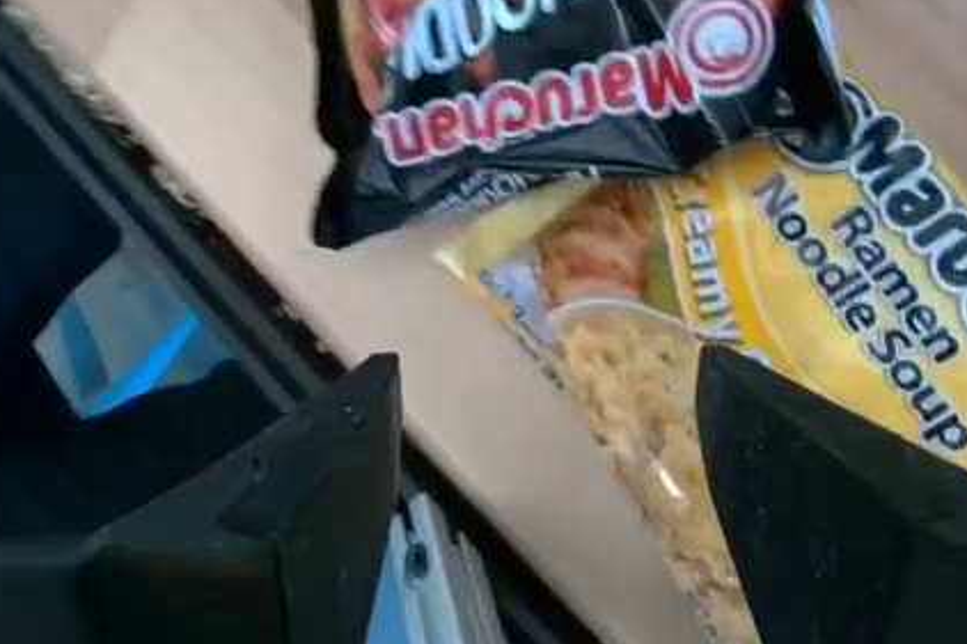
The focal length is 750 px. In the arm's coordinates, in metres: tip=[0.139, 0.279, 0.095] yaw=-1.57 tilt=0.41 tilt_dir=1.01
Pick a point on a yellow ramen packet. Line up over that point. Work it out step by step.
Yellow ramen packet: at (869, 383)
Spot straight below the gripper: (621, 303)
Gap right in the image ≈ 0.051 m
Gap up in the image ≈ -0.013 m
Image right, in the arm's axes = (cos(yaw), sin(yaw)) = (cos(-1.57), sin(-1.57)) = (0.001, -1.000)
Image up, in the arm's axes = (-sin(yaw), cos(yaw)) = (1.000, 0.001)
Move = gap right × image right + gap up × image up = 0.051 × (0.001, -1.000) + (-0.013) × (1.000, 0.001) = (-0.013, -0.051) m
Target = tip + move = (0.139, 0.279) + (-0.013, -0.051) = (0.126, 0.228) m
Length of the move = √((-0.013)² + (-0.051)²) = 0.053 m
Lined up before the move (within 0.02 m)? 0.053 ≥ 0.02, so no
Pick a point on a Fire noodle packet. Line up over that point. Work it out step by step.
Fire noodle packet: at (548, 14)
Spot straight below the gripper: (621, 303)
Gap right in the image ≈ -0.018 m
Gap up in the image ≈ 0.063 m
Image right, in the arm's axes = (cos(yaw), sin(yaw)) = (cos(-1.57), sin(-1.57)) = (0.001, -1.000)
Image up, in the arm's axes = (-sin(yaw), cos(yaw)) = (1.000, 0.001)
Move = gap right × image right + gap up × image up = -0.018 × (0.001, -1.000) + 0.063 × (1.000, 0.001) = (0.063, 0.018) m
Target = tip + move = (0.139, 0.279) + (0.063, 0.018) = (0.202, 0.297) m
Length of the move = √(0.063² + 0.018²) = 0.066 m
Lined up before the move (within 0.02 m)? 0.066 ≥ 0.02, so no
